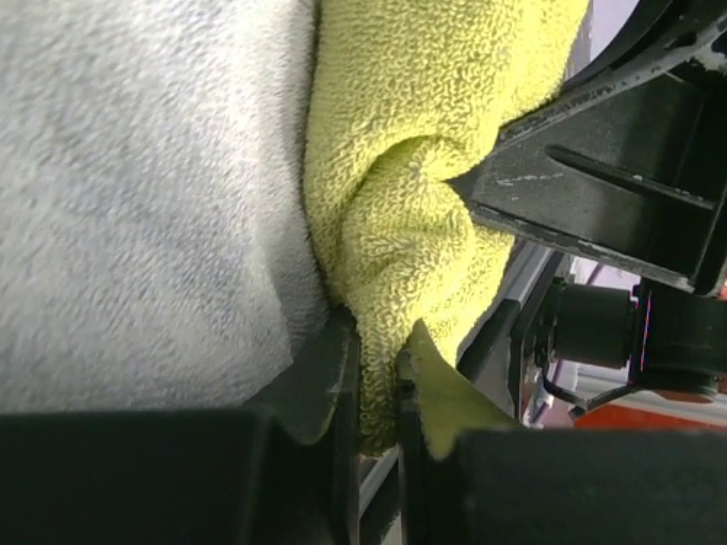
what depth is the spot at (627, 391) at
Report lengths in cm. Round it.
40 centimeters
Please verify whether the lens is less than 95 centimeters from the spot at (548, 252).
yep
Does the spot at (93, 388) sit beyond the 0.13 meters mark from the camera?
nope
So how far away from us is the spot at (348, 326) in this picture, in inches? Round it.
5 inches
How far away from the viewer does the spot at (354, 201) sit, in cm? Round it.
13 centimeters
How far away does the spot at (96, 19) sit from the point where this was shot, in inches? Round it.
3 inches
